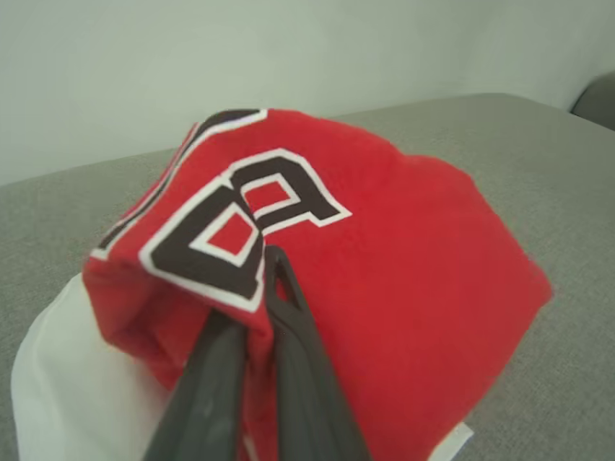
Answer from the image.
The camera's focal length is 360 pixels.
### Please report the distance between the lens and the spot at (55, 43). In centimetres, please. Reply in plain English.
The spot at (55, 43) has a depth from the camera of 27.6 centimetres.

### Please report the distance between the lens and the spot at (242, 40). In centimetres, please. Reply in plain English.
The spot at (242, 40) has a depth from the camera of 36.9 centimetres.

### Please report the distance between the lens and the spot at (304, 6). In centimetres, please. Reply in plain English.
The spot at (304, 6) has a depth from the camera of 39.6 centimetres.

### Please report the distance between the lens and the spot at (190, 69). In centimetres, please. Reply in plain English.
The spot at (190, 69) has a depth from the camera of 35.7 centimetres.

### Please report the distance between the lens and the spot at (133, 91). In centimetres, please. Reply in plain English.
The spot at (133, 91) has a depth from the camera of 33.7 centimetres.

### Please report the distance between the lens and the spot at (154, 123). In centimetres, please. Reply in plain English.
The spot at (154, 123) has a depth from the camera of 36.9 centimetres.

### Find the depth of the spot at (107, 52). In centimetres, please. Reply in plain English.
The estimated depth of the spot at (107, 52) from the camera is 30.4 centimetres.

